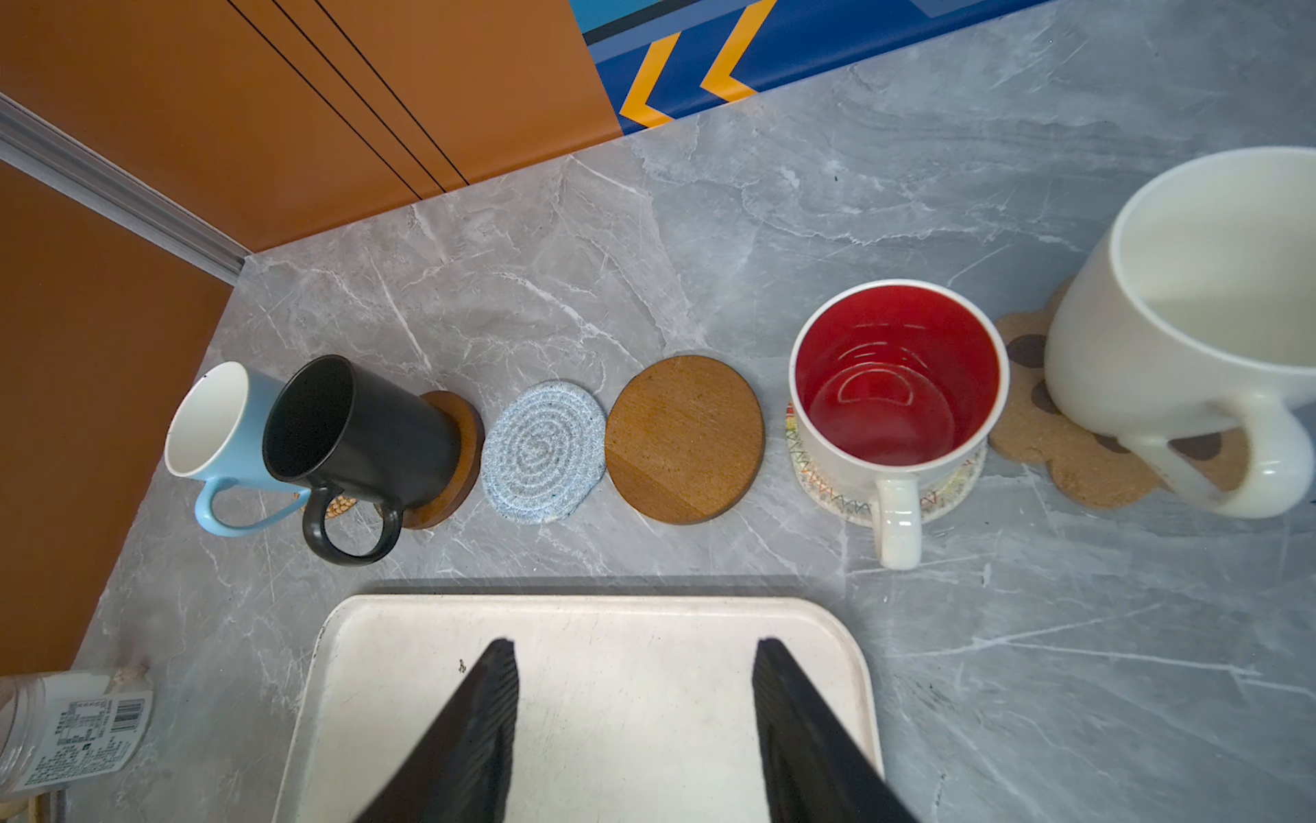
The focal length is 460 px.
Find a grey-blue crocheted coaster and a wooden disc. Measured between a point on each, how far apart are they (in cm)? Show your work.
Grey-blue crocheted coaster: at (541, 464), depth ≈ 34.2 cm
Wooden disc: at (683, 447), depth ≈ 30.2 cm
Gap in the image plane ≈ 10.2 cm
Depth gap = 34.2 - 30.2 = 4.0 cm
Straight-line distance = √(gap in the image plane² + depth gap²) = √(10.2² + 4.0²) = 11.0 cm
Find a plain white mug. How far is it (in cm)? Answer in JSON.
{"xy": [1181, 341], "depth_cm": 14.9}
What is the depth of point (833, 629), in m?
0.24
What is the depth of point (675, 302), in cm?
36.0
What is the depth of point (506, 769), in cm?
8.6
